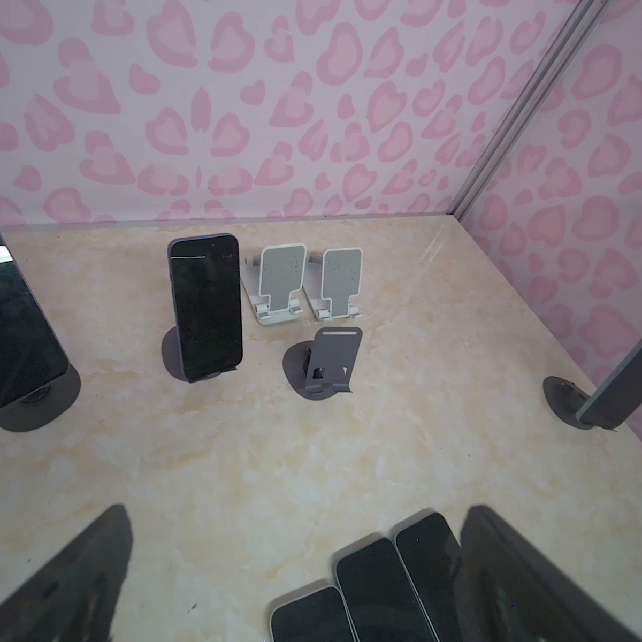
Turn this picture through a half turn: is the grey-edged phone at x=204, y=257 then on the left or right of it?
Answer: Right.
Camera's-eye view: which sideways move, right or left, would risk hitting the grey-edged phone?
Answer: Left.
